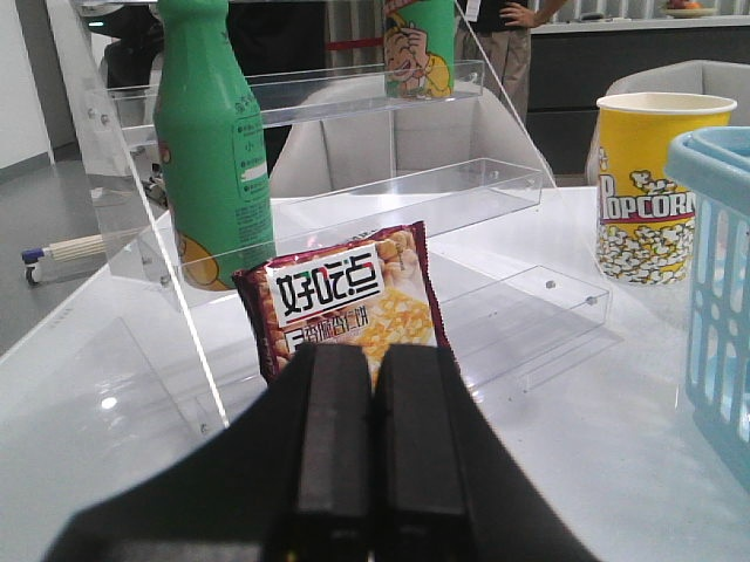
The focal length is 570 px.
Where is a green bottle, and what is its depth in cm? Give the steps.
Position in the image: (212, 141)
Endpoints: (159, 148), (263, 138)
Span in pixels = √((263 − 159)² + (148 − 138)²) = 104 px
Actual span ≈ 6.3 cm
Distance from the camera = focal length × actual span / span in pixels = 570 × 6.3 / 104 = 34.5 cm
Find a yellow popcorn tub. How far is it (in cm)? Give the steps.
Position in the image: (646, 187)
Endpoints: (651, 284), (667, 92)
Span in pixels = √((667 − 651)² + (284 − 92)²) = 193 px
Actual span ≈ 19.8 cm
Distance from the camera = focal length × actual span / span in pixels = 570 × 19.8 / 193 = 58.5 cm
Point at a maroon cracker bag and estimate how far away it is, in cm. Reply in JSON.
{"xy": [345, 299], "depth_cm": 37.1}
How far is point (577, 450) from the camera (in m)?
0.373
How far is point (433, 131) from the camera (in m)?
1.094
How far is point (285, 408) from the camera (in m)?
0.091
